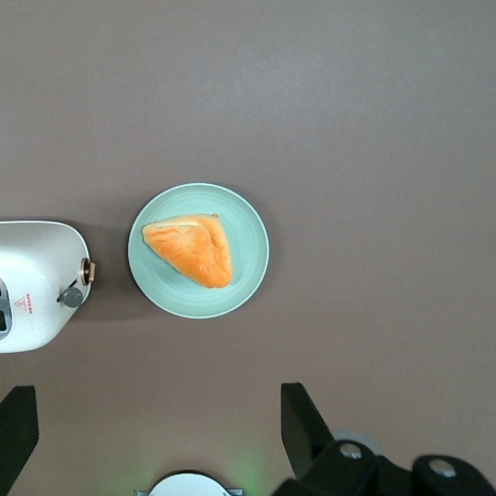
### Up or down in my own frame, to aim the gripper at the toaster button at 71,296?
down

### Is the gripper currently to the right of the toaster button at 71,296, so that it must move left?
Yes.

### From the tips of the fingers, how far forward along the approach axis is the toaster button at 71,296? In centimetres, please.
32.2

